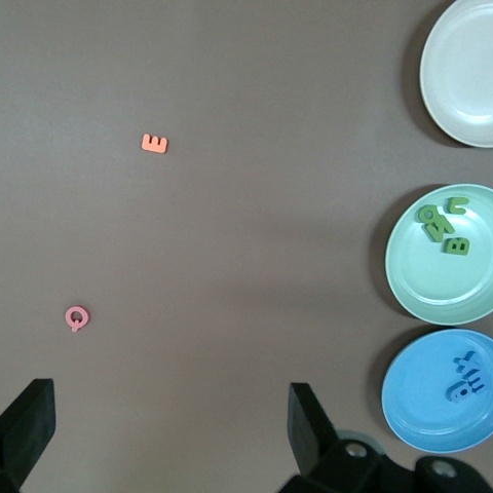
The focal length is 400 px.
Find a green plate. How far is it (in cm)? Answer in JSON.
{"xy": [471, 282], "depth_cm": 57.0}
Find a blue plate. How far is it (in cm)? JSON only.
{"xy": [426, 396], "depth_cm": 59.7}
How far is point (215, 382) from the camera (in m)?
0.600
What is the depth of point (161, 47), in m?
0.517
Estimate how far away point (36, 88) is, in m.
0.524
